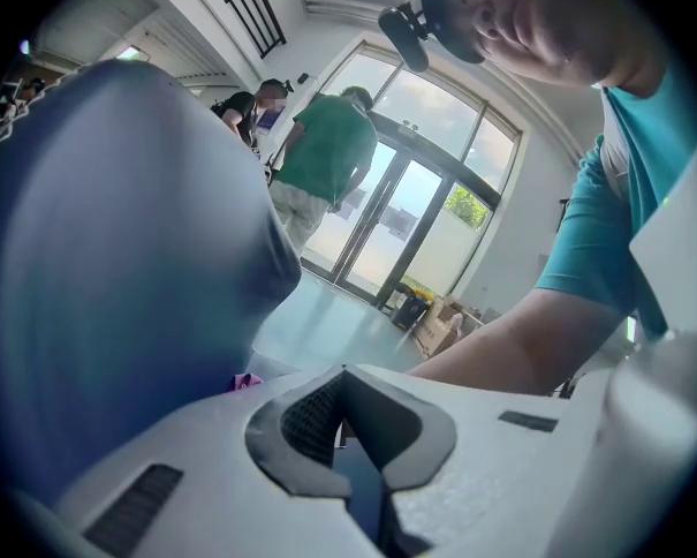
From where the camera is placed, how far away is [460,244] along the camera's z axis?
2.608 m

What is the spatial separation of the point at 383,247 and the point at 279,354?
2160 mm

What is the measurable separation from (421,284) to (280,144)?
3.229 metres

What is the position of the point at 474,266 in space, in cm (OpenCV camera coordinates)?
(201.7, -19.5, 246.2)

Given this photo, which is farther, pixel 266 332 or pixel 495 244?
pixel 495 244

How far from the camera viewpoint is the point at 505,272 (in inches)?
93.15

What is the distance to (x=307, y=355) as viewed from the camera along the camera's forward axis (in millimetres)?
1144

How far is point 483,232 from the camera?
8.215 ft

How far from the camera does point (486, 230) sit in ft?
8.096

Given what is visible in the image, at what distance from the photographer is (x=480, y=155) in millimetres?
2260

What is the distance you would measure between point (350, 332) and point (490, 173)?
353.0 cm

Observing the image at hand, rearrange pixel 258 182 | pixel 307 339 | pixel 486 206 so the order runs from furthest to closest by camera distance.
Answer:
pixel 486 206 > pixel 307 339 > pixel 258 182

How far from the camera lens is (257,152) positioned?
194.6 centimetres

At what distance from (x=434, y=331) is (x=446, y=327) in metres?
0.176

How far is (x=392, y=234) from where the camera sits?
2622mm

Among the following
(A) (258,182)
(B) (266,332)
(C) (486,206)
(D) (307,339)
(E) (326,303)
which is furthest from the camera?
(C) (486,206)

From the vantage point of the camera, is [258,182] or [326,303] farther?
[326,303]

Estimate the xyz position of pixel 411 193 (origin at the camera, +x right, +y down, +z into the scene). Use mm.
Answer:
(990, -1337, 2475)

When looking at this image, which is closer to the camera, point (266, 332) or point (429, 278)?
point (266, 332)

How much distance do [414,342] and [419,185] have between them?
2388mm

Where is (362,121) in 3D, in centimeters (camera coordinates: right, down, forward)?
(8.9, -95.2, 84.0)

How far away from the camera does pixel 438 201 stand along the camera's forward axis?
2.460 meters

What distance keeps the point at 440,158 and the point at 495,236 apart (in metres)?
1.530
